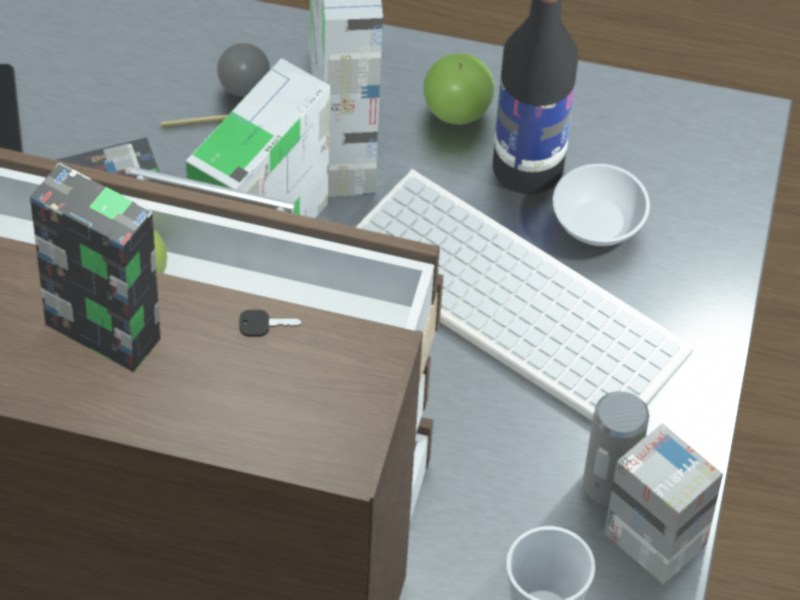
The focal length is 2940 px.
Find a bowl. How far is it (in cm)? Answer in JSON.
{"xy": [601, 204], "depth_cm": 307.0}
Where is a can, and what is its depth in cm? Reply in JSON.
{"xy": [612, 440], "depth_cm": 276.8}
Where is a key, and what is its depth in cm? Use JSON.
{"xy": [261, 323], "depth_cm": 246.4}
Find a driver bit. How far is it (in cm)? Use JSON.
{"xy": [193, 121], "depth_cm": 311.3}
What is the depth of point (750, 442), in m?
3.726
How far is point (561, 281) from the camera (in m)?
2.998
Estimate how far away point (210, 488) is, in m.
2.422
